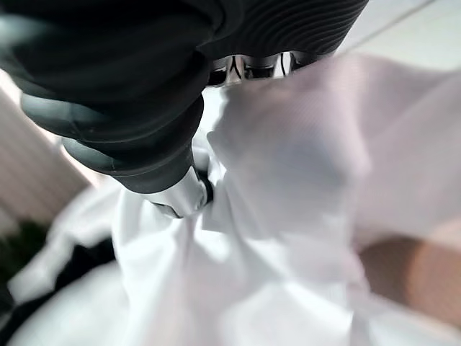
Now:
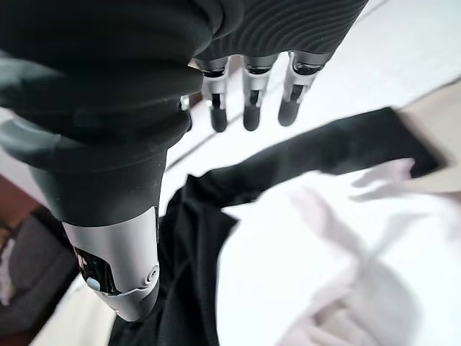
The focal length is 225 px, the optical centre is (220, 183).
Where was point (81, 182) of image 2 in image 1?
on the gripper
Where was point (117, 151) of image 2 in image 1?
on the gripper
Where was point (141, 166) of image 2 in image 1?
on the gripper
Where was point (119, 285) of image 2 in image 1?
moved
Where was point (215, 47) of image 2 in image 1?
on the gripper
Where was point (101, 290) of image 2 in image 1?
on the gripper
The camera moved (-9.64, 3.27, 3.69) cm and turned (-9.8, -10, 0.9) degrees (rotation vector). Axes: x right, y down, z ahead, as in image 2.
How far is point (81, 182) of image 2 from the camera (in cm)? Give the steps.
Match in image 1: it moves with the camera, so can't triangulate
Depth by eye ≈ 5.3 cm
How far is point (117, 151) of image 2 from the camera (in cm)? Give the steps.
Match in image 1: it moves with the camera, so can't triangulate
Depth by eye ≈ 4.8 cm
